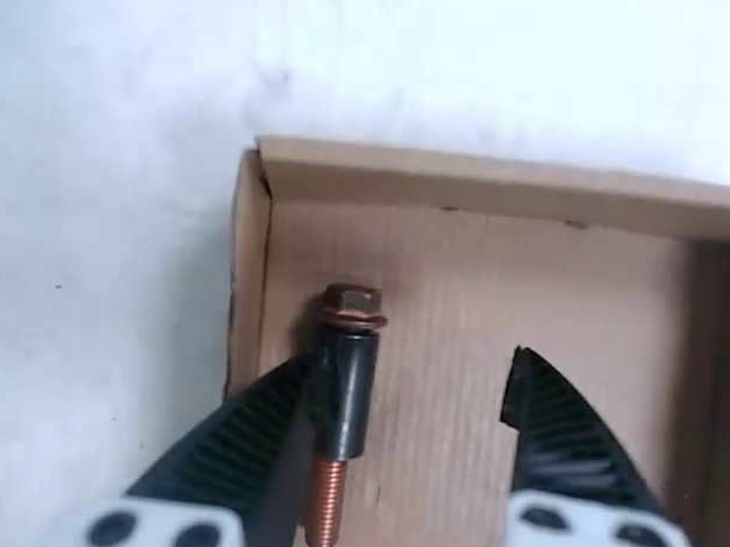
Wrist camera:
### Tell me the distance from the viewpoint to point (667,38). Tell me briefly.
About 16.0 centimetres.

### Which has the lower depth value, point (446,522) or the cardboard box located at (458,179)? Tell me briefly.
The cardboard box located at (458,179).

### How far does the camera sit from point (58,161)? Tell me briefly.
14.3 centimetres, roughly.

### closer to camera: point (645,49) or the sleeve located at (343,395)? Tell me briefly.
Looks like the sleeve located at (343,395).

